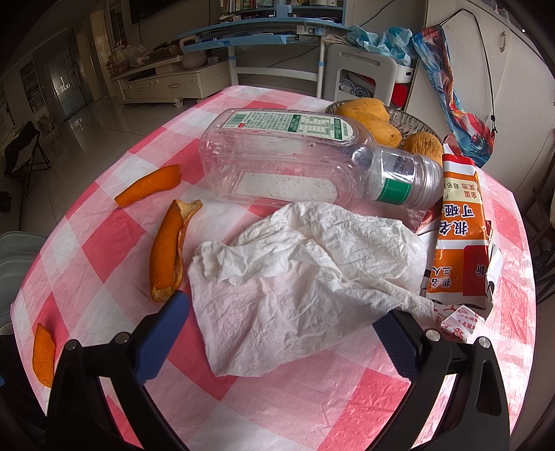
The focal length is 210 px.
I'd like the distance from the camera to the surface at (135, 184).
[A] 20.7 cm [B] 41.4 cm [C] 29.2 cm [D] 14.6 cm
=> [D] 14.6 cm
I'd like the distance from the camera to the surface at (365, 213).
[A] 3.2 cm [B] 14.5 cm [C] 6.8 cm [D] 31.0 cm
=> [B] 14.5 cm
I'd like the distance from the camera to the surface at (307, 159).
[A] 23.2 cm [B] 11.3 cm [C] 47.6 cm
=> [B] 11.3 cm
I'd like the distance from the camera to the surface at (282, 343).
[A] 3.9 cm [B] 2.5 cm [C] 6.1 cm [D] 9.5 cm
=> [D] 9.5 cm
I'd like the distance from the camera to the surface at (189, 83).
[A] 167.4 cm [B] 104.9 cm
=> [B] 104.9 cm
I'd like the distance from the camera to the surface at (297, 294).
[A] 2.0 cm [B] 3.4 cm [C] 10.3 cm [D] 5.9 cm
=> [C] 10.3 cm
